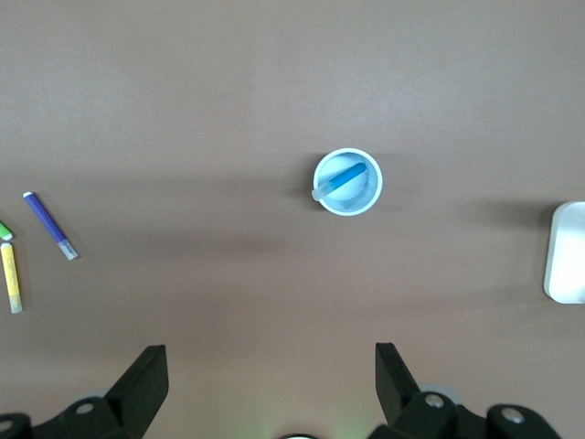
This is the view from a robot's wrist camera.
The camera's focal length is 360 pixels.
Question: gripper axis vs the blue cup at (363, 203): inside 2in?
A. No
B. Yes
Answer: A. No

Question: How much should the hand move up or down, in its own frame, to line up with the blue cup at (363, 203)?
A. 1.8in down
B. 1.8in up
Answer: B. 1.8in up

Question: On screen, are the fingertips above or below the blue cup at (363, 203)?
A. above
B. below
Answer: B. below

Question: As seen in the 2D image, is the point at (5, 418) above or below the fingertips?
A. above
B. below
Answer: B. below

